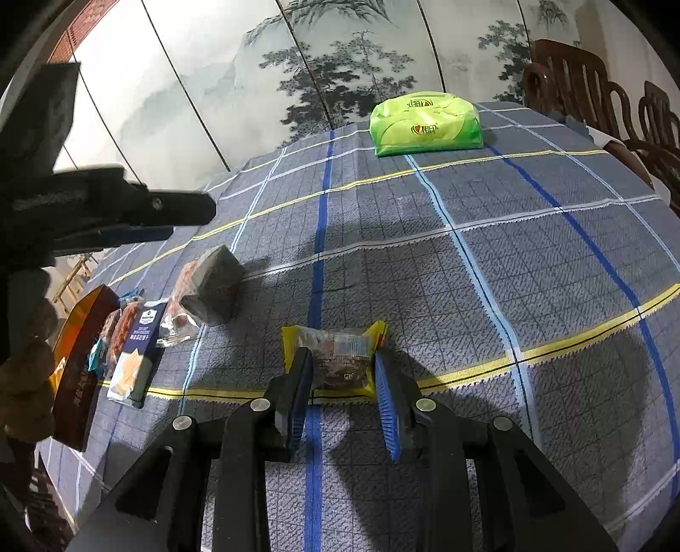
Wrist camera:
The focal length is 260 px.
Work out how far the spot at column 334, row 105 is from the camera's viewpoint. Use centimeters.
=> About 82.6 centimeters.
Work out how far the spot at column 198, row 358 is from the camera's viewpoint. Use centimeters.
=> About 17.4 centimeters.
Work out how far the spot at column 491, row 232 is from the camera's viewpoint. Use centimeters.
=> About 16.2 centimeters.
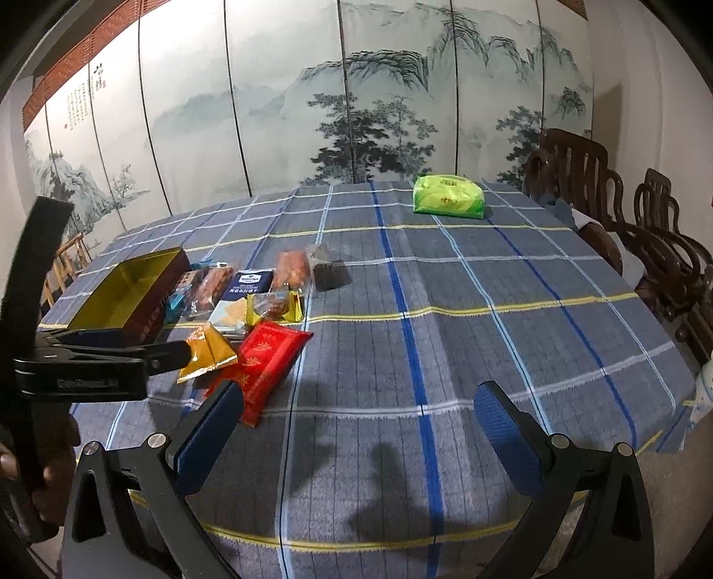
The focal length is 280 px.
Work out how far the spot at column 459, row 314 is from the camera's viewpoint. Use centimeters.
=> About 28.4 centimeters.
Work out how far the spot at column 234, row 460 is from the camera's viewpoint. Use centimeters.
=> About 17.5 centimeters.
Work out how far the spot at column 477, row 466 is from the camera's viewpoint. Use centimeters.
=> About 16.0 centimeters.
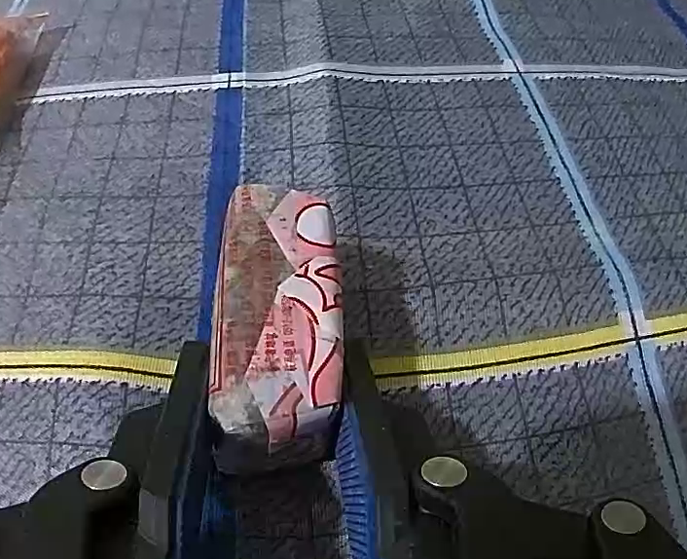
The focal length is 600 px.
Work out how far the spot at column 550, row 12 is from the camera's viewpoint. Use centimeters.
=> About 23.0 centimeters.
Work out how far the spot at column 423, row 297 is from the camera's viewpoint. Use centimeters.
=> About 14.6 centimeters.
Work out how far the spot at column 580, row 93 is from the camera's viewpoint. Use centimeters.
=> About 19.7 centimeters.
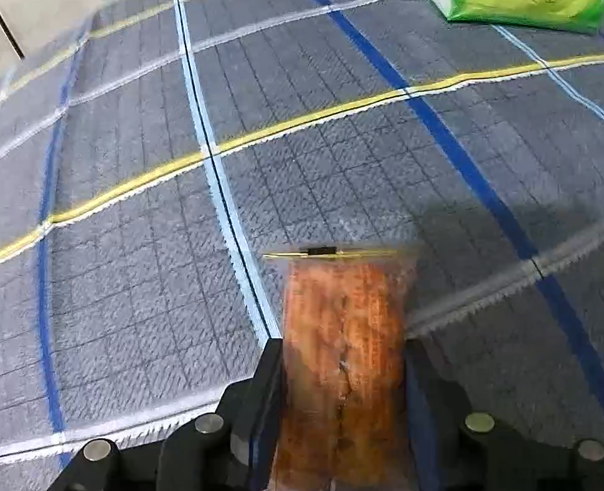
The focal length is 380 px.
Work out how far the spot at column 267, row 131 is from the camera's viewpoint. Use centimeters.
=> About 18.4 centimeters.
Work out how far the spot at column 505, row 441 is from the camera's viewpoint. Use centimeters.
=> About 6.4 centimeters.
Work out how far the spot at column 487, row 345 is from the camera's viewpoint. Use centimeters.
=> About 12.1 centimeters.
